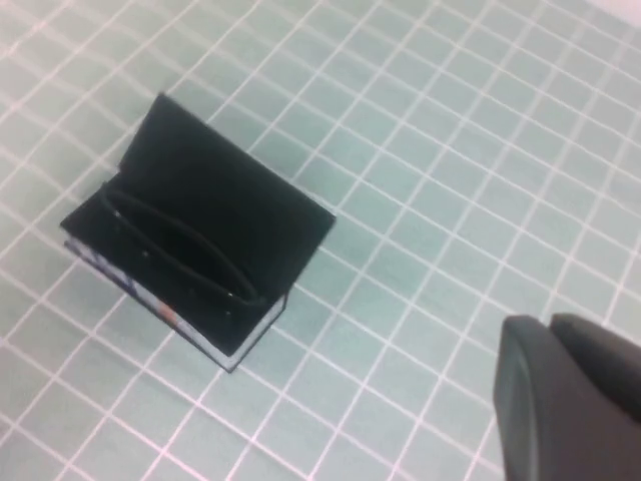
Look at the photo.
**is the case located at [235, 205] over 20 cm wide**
no

